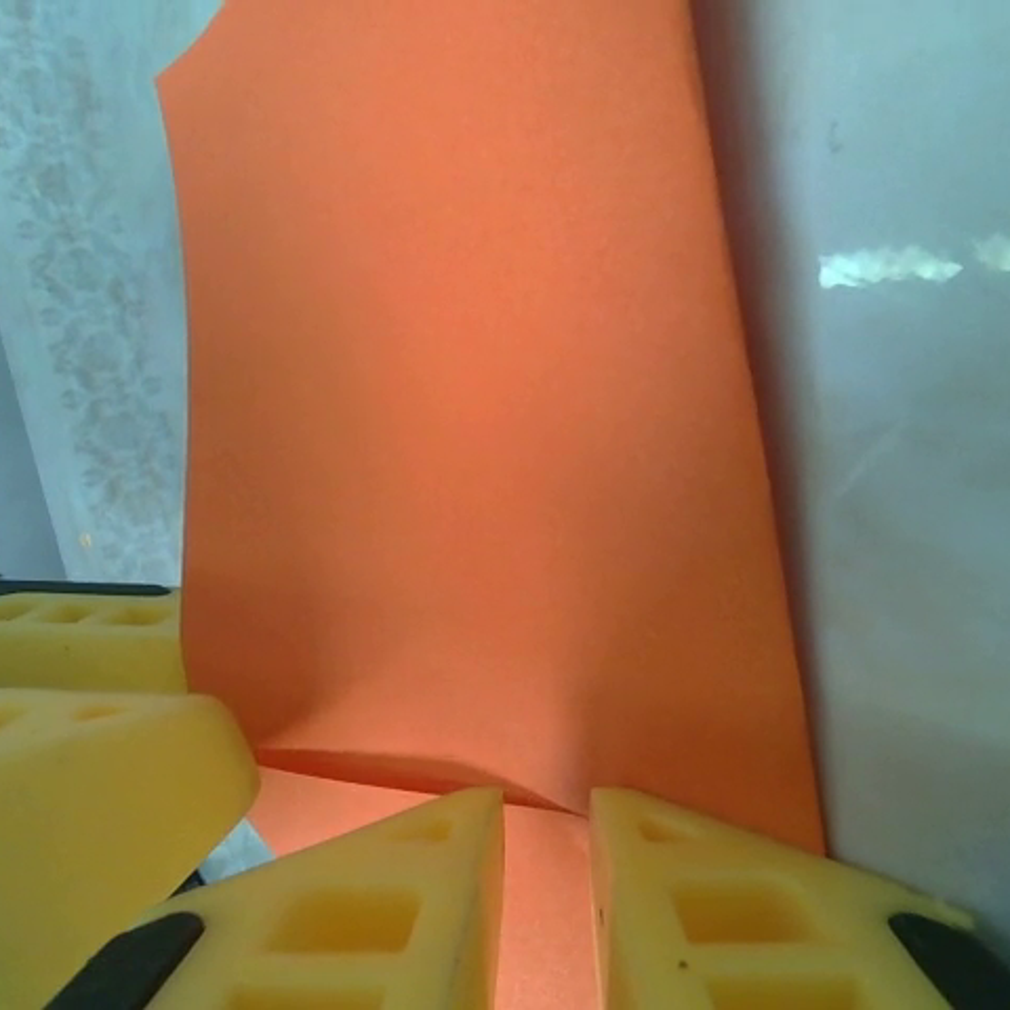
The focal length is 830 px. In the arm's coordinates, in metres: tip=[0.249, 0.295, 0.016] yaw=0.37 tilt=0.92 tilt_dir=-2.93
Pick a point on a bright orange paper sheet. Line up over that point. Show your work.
Bright orange paper sheet: pixel (482, 556)
Going straight down, the gripper lands at: (555, 824)
Gap right in the picture ≈ -0.011 m
Gap up in the picture ≈ 0.030 m
Picture right, in the arm's axes = (cos(yaw), sin(yaw)) = (cos(0.37), sin(0.37)) = (0.932, 0.362)
Picture up, in the arm's axes = (-sin(yaw), cos(yaw)) = (-0.362, 0.932)
Move = gap right × picture right + gap up × picture up = -0.011 × (0.932, 0.362) + 0.030 × (-0.362, 0.932) = (-0.021, 0.024) m
Target = tip + move = (0.249, 0.295) + (-0.021, 0.024) = (0.228, 0.319) m
Length of the move = √((-0.021)² + 0.024²) = 0.032 m
Lined up to begin with (within 0.02 m)? 0.032 ≥ 0.02, so no
